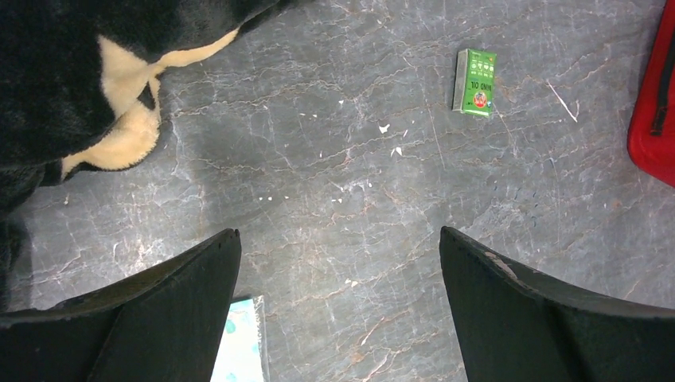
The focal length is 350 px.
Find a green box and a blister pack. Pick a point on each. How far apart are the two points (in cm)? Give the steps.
Green box: pixel (474, 82), depth ≈ 31.7 cm
Blister pack: pixel (239, 342), depth ≈ 27.9 cm
Gap across the image ≈ 30.5 cm
Depth gap = 31.7 − 27.9 = 3.8 cm
Straight-line distance = √(gap across the image² + depth gap²) = √(30.5² + 3.8²) = 30.7 cm
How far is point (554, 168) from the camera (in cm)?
39.5
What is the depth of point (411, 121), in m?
0.319
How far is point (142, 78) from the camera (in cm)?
17.5
